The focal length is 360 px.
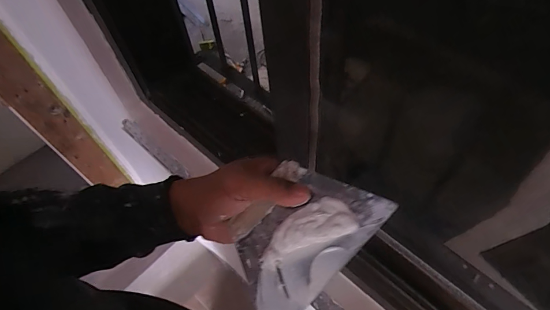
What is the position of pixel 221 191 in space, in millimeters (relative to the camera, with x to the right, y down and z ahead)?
(-44, 31, 305)

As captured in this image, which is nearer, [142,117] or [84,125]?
[142,117]

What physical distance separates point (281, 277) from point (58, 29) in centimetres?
96.0

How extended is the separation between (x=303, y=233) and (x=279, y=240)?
2.2 cm

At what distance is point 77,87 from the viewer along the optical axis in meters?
1.22

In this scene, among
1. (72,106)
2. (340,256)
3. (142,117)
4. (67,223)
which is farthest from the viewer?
(72,106)

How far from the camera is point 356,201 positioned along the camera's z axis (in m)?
0.30

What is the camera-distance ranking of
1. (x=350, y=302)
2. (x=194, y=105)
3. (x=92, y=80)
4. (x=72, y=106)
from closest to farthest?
(x=350, y=302), (x=194, y=105), (x=92, y=80), (x=72, y=106)

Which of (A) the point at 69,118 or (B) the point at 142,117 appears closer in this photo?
(B) the point at 142,117

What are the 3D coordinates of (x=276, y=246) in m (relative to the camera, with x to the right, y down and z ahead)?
(0.002, 0.076, 0.297)

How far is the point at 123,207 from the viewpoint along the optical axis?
0.34 metres

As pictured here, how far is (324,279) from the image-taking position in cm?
28.4

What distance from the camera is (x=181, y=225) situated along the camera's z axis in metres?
0.34

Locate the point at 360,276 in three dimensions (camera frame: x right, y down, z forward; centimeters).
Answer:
(11.0, 15.4, 44.8)

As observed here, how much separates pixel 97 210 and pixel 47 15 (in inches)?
31.02

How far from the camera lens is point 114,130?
141.9 centimetres

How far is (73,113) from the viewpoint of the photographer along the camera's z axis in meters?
1.37

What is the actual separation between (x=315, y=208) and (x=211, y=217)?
9.5cm

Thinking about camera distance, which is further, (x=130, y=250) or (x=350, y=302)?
(x=350, y=302)

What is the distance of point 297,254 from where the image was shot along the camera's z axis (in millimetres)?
295

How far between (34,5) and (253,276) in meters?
0.91

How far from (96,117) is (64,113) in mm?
116

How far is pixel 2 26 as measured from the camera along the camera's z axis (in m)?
1.00
